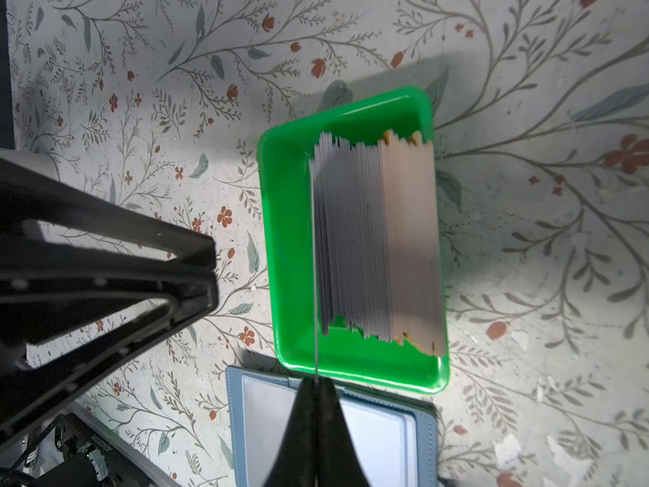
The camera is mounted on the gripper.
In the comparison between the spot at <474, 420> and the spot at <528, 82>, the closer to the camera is the spot at <528, 82>.
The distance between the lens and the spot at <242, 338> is 23 centimeters.
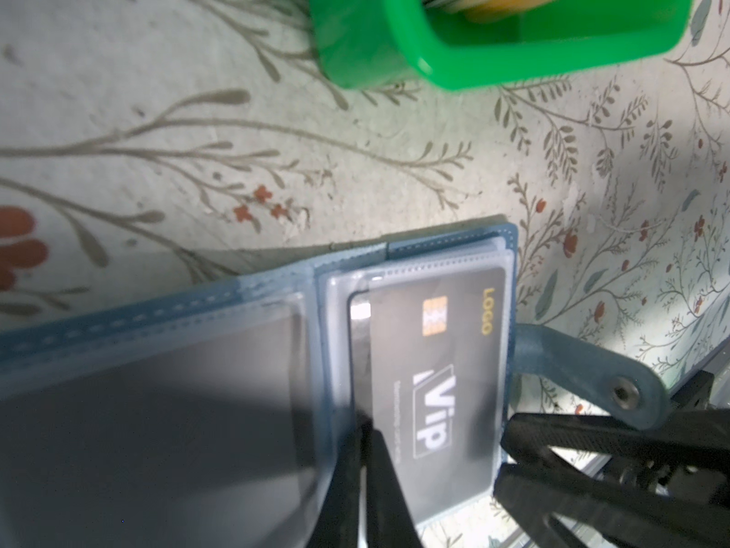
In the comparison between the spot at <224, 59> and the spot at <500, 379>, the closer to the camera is the spot at <224, 59>.
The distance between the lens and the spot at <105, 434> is 6 centimeters.
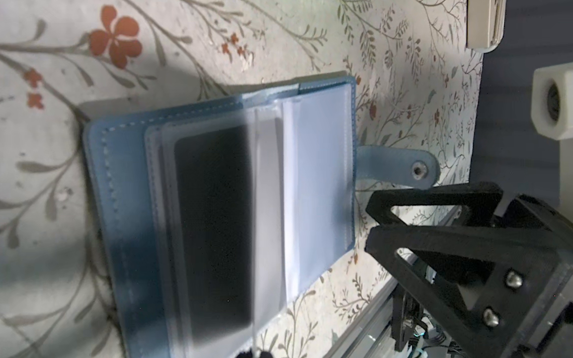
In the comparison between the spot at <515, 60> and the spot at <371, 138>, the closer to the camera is the spot at <371, 138>.
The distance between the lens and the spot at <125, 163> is 9 centimeters.
